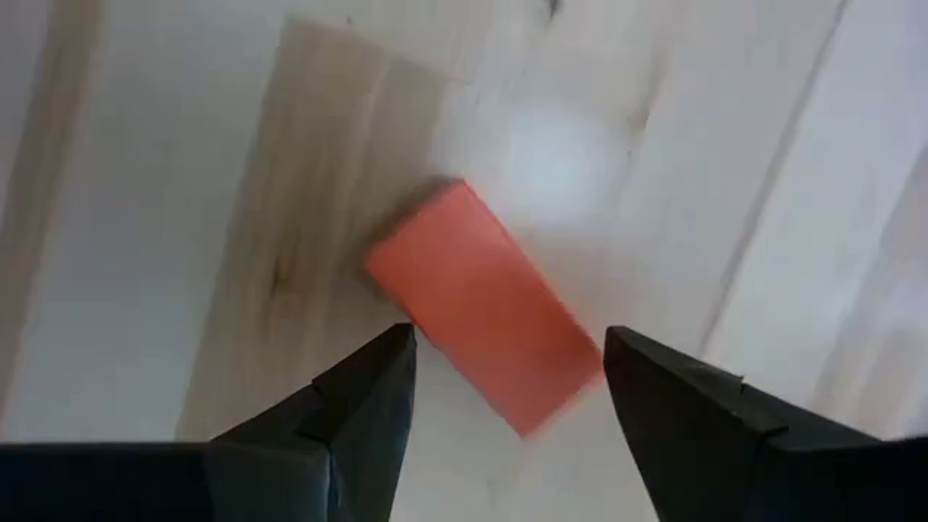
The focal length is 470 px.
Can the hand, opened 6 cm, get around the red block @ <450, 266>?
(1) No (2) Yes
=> 2
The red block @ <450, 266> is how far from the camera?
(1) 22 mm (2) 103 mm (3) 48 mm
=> 2
